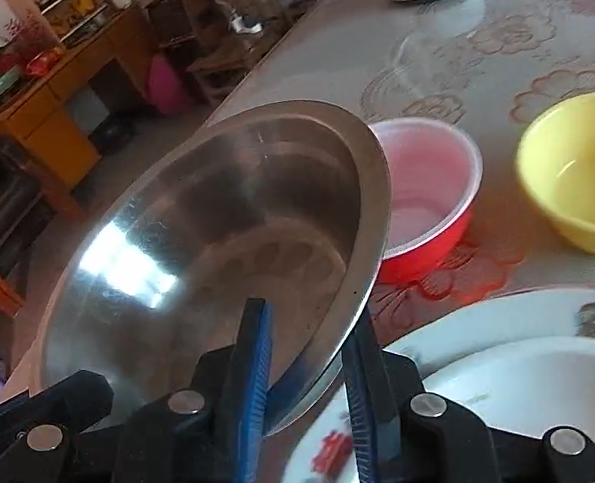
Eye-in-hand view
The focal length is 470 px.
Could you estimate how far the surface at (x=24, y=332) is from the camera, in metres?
Depth: 1.975 m.
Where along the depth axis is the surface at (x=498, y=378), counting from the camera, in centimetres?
Somewhere near 17.9 cm.
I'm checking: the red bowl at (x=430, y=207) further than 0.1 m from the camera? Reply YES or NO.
YES.
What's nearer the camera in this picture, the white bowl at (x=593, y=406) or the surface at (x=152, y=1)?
That would be the white bowl at (x=593, y=406).
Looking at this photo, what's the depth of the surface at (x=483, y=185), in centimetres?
29.4 cm from the camera.
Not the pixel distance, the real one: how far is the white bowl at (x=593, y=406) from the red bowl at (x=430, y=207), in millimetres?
Best guess: 173 mm.
